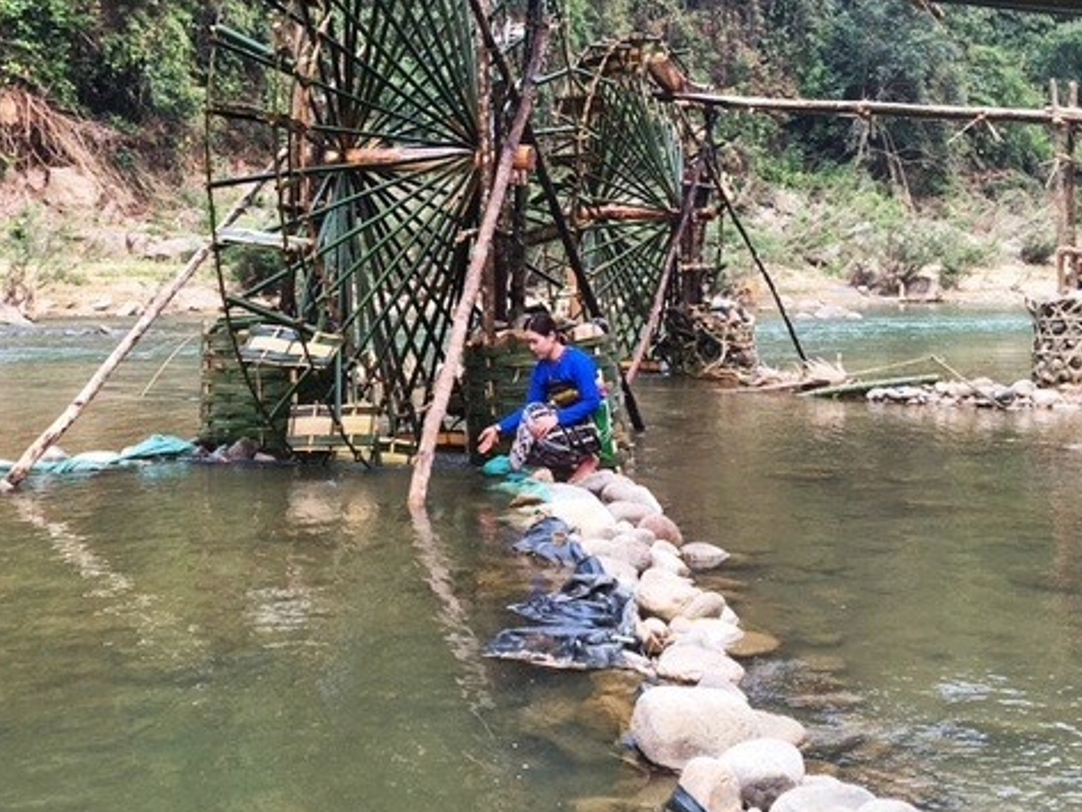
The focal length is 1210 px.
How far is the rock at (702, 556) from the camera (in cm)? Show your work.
Edge pixels: (680, 556), (729, 556)
Actual span ≈ 27.8 cm
Span in pixels = 729 - 680 = 49 px
Distance = focal length × actual span / span in pixels = 1210 × 27.8 / 49 = 686.5 cm
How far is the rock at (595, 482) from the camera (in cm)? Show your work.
Edge pixels: (568, 483), (602, 499)
Actual span ≈ 26.1 cm
Span in pixels = √((602 - 568)² + (499 - 483)²) = 38 px
Distance = focal length × actual span / span in pixels = 1210 × 26.1 / 38 = 831.1 cm
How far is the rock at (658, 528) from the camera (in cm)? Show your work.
Edge pixels: (641, 518), (682, 545)
Actual span ≈ 28.8 cm
Span in pixels = √((682 - 641)² + (545 - 518)²) = 49 px
Distance = focal length × actual span / span in pixels = 1210 × 28.8 / 49 = 711.2 cm
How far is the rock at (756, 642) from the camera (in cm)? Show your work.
Edge pixels: (726, 648), (779, 644)
Actual span ≈ 23.5 cm
Span in pixels = √((779 - 726)² + (648 - 644)²) = 53 px
Distance = focal length × actual span / span in pixels = 1210 × 23.5 / 53 = 536.5 cm
